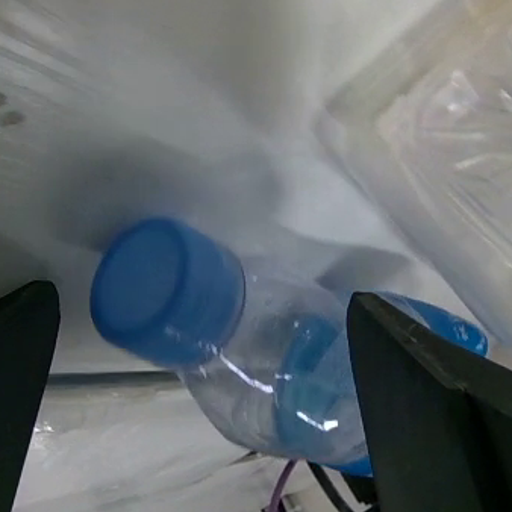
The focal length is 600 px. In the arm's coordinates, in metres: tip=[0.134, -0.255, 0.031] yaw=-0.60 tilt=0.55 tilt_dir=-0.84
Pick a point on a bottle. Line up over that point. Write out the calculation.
Bottle: at (244, 359)
Spot straight below the gripper: (198, 299)
Error right in the picture ~ 0.004 m
Error up in the picture ~ -0.012 m
Picture right, in the arm's axes = (cos(yaw), sin(yaw)) = (cos(-0.60), sin(-0.60)) = (0.825, -0.565)
Picture up, in the arm's axes = (-sin(yaw), cos(yaw)) = (0.565, 0.825)
Move = error right * picture right + error up * picture up = 0.004 * (0.825, -0.565) + (-0.012) * (0.565, 0.825) = (-0.003, -0.012) m
Target = tip + move = (0.134, -0.255) + (-0.003, -0.012) = (0.131, -0.267) m
Length of the move = sqrt((-0.003)**2 + (-0.012)**2) = 0.012 m
Lined up to begin with (within 0.02 m)? 0.012 < 0.02, so yes
